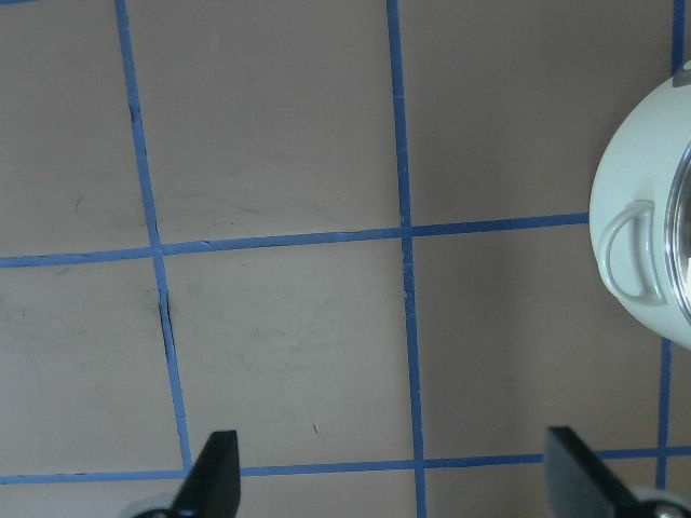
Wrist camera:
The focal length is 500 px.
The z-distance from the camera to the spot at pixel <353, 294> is 18.8 in.
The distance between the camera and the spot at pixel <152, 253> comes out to 18.9 in.
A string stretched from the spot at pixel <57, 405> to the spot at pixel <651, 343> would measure 23.4 in.
